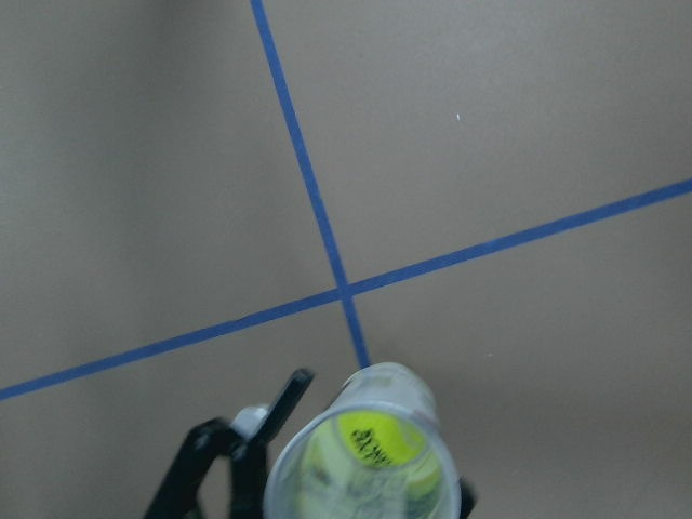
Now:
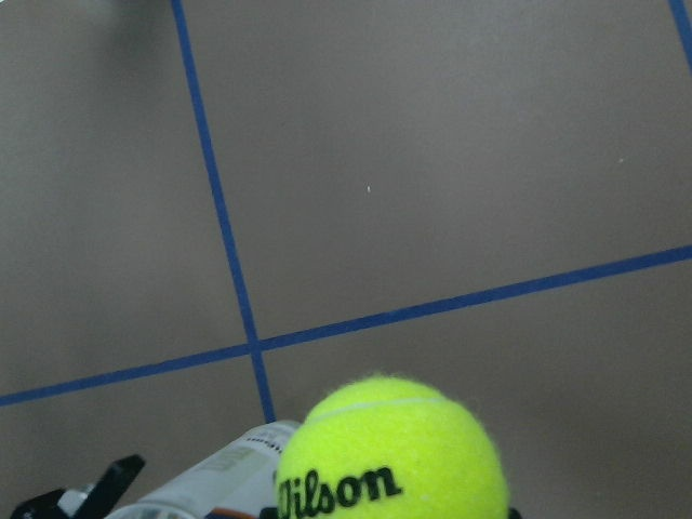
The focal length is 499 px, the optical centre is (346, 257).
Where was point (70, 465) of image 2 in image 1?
[145, 438]
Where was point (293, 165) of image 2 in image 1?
[373, 100]
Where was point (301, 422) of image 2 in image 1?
[401, 364]
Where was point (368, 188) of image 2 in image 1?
[457, 116]
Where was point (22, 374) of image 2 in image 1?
[81, 346]
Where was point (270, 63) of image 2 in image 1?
out of view
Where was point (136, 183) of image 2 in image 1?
[200, 130]
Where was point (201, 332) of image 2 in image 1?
[285, 281]
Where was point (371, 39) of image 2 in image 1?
out of view
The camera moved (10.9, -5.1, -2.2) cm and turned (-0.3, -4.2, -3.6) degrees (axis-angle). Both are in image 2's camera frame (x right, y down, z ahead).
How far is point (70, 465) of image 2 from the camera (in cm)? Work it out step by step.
Same point in image 1: (145, 438)
Lens distortion: small
Corrected for the turn = (145, 438) rotated by (0.3, 4.2, 3.6) degrees = (176, 419)
Parallax in x = 176 - 70 = 106 px
Pixels from centre = 176 - 346 = -170 px
Depth = (focal length * move right - pixels from centre * move ahead) / parallax = (499 * 10.9 - (-170) * (-2.2)) / 106 = (5439.1 - 374) / 106 = 5065.1 / 106 = 47.8 cm
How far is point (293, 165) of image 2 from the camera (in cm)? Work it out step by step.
Same point in image 1: (373, 100)
Lens distortion: small
Corrected for the turn = (373, 100) rotated by (0.3, 4.2, 3.6) degrees = (420, 99)
Parallax in x = 420 - 293 = 127 px
Pixels from centre = 420 - 346 = 74 px
Depth = (focal length * move right - pixels from centre * move ahead) / parallax = (499 * 10.9 - 74 * (-2.2)) / 127 = (5439.1 - (-162.8)) / 127 = 5601.9 / 127 = 44.1 cm
